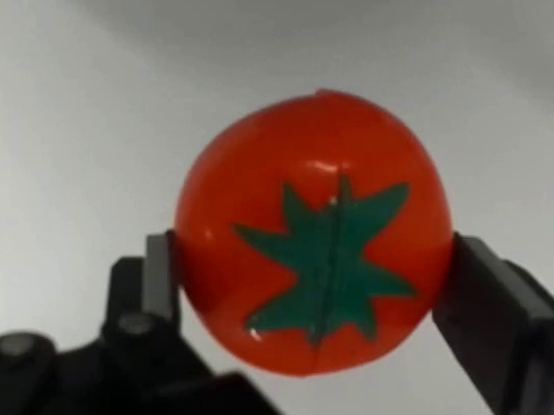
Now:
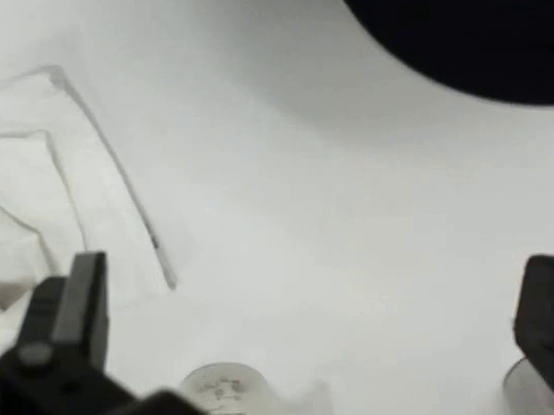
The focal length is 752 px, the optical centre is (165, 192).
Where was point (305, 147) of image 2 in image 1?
[122, 72]
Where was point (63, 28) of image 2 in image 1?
out of view
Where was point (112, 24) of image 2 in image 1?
out of view
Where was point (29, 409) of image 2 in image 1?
on the gripper
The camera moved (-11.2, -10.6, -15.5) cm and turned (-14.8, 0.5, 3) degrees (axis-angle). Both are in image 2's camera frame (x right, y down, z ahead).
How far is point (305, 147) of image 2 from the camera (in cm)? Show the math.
Same point in image 1: (122, 72)
Lens distortion: small
Corrected for the turn = (122, 72) rotated by (14.8, -0.5, -3) degrees = (100, -138)
Parallax in y = -138 - 147 = -285 px
Pixels from centre = -138 - 192 = -330 px
Depth = (focal length * move down - pixels from centre * move ahead) / parallax = (752 * (-10.6) - (-330) * (-15.5)) / (-285) = (-7971.2 - 5115) / (-285) = -13086.2 / (-285) = 45.9 cm
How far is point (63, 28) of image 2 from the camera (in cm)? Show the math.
Same point in image 1: out of view, so can't triangulate
Estimated depth: about 41.0 cm
